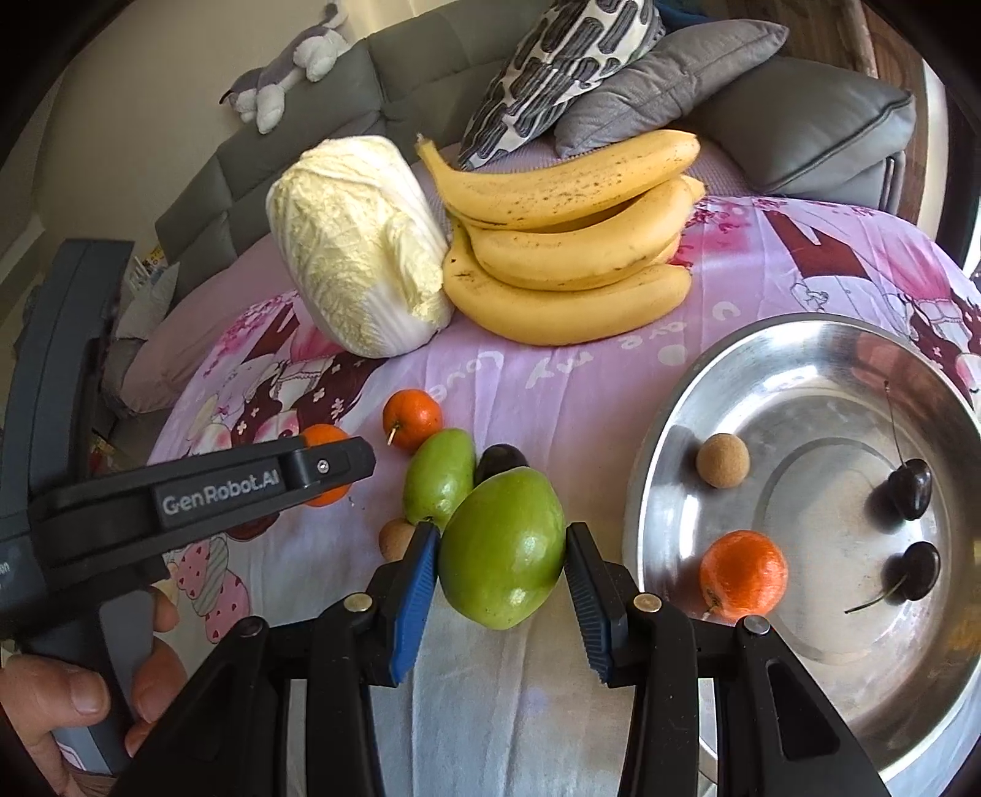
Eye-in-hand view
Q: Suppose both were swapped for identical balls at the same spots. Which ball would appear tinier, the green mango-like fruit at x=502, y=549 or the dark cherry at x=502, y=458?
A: the dark cherry
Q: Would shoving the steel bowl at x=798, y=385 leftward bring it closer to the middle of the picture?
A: yes
